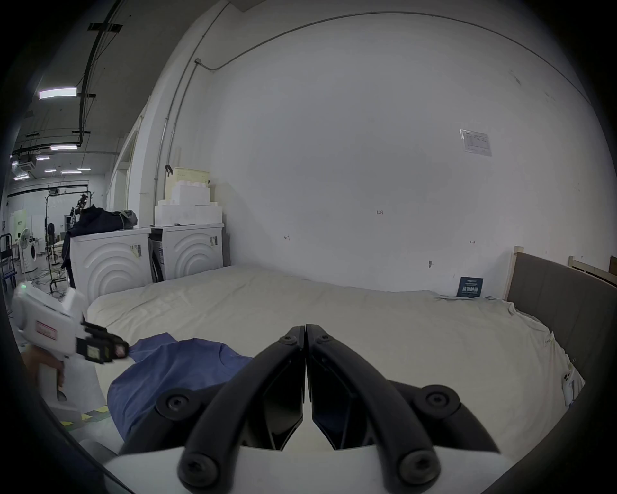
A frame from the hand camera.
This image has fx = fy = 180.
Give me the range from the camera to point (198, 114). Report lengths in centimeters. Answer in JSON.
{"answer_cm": 163.7}
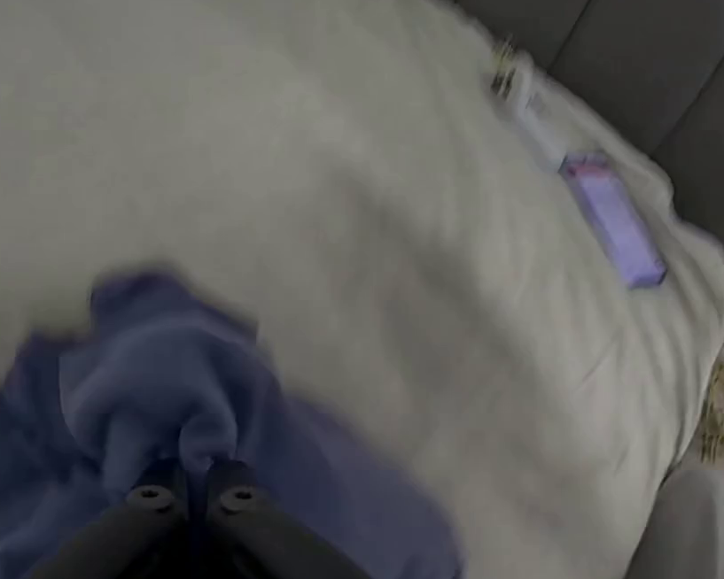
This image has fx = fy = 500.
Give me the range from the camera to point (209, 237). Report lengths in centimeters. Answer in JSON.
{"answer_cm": 29.2}
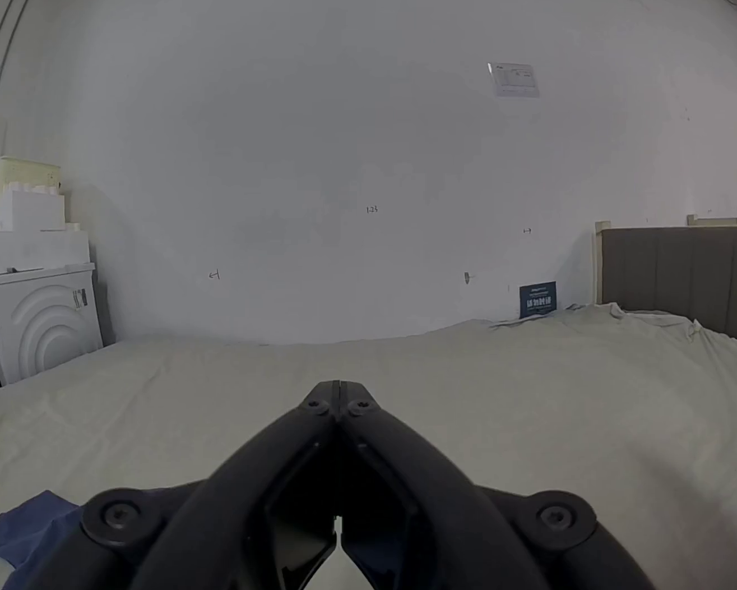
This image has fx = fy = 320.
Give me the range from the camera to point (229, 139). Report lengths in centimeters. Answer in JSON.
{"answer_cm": 106.6}
